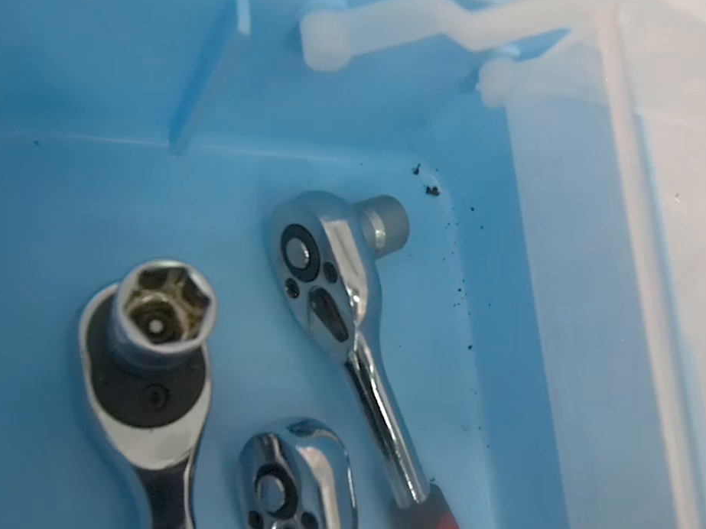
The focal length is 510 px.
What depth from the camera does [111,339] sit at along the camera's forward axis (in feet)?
0.35

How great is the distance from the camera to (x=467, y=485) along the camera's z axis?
0.543 feet

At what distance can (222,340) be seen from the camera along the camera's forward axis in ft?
0.45

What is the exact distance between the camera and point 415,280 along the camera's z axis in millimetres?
171

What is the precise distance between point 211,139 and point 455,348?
9.8cm

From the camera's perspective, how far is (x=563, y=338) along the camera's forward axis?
3.49 inches

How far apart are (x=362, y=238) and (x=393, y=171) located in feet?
0.15

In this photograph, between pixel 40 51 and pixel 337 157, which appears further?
pixel 337 157

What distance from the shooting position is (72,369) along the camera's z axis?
121 mm

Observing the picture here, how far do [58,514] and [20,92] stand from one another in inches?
3.25

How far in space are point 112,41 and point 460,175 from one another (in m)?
0.11

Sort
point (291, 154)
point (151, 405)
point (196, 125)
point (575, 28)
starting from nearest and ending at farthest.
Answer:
1. point (575, 28)
2. point (151, 405)
3. point (196, 125)
4. point (291, 154)

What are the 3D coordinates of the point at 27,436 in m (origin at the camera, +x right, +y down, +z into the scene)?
(-0.068, 0.035, 0.115)

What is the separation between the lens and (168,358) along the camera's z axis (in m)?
0.10

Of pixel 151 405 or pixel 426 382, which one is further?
pixel 426 382

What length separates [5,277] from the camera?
4.69 inches

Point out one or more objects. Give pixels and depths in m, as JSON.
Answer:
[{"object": "socket", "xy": [163, 311], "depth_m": 0.097}]

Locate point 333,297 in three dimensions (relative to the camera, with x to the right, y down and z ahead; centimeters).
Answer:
(-0.4, 0.8, 13.6)
